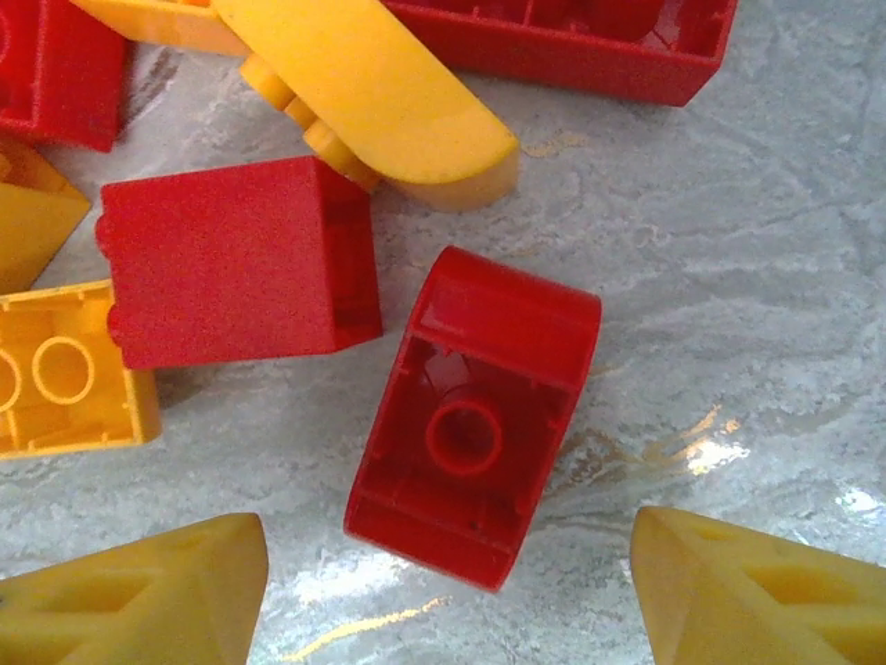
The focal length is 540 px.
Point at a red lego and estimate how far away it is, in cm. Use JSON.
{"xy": [472, 416], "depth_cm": 10.4}
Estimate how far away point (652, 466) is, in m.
0.11
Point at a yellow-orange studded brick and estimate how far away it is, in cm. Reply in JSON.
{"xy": [62, 373], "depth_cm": 10.6}
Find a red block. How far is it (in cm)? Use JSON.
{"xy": [237, 255], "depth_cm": 8.7}
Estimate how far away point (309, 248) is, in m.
0.09
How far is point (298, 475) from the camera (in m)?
0.12
